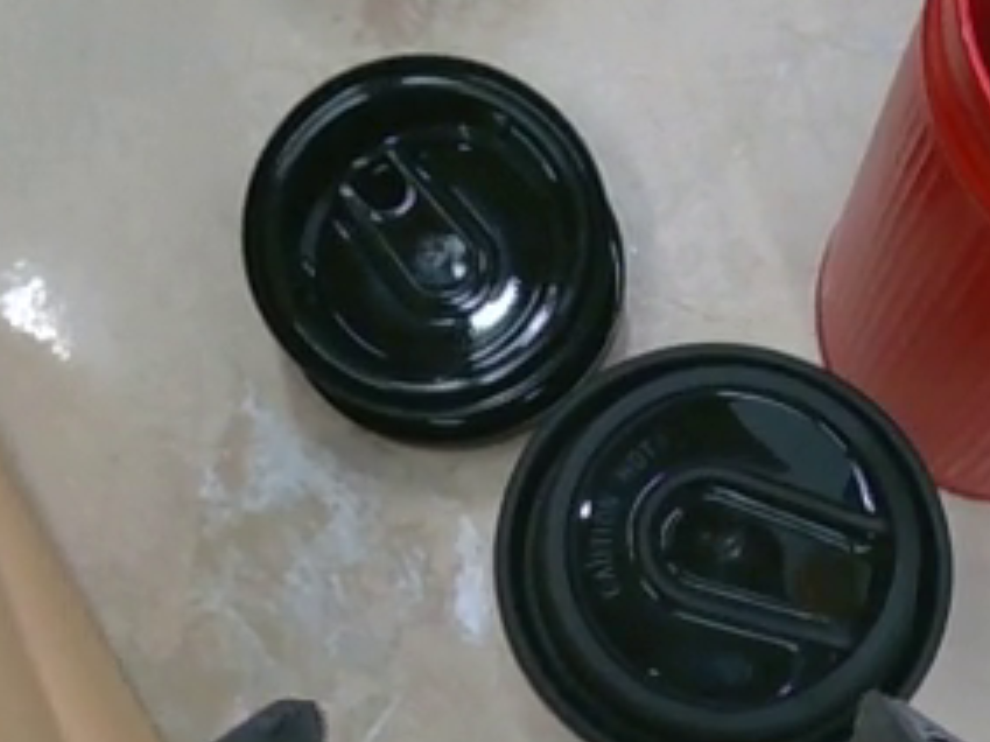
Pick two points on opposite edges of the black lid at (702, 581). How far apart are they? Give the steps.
True size: about 8.5 cm
Edges: (560, 712), (882, 417)
Size in the image = sqrt((882 - 560)^2 + (712 - 417)^2) = 437 px
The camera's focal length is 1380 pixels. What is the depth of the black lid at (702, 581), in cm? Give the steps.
Distance from the camera = focal length * true size / size in the image = 1380 * 8.5 / 437 = 26.8 cm
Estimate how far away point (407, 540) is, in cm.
36.6
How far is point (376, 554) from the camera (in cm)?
36.5
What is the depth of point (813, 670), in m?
0.25
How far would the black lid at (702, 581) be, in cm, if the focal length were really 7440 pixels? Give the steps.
Distance from the camera = focal length * true size / size in the image = 7440 * 8.5 / 437 = 144.7 cm
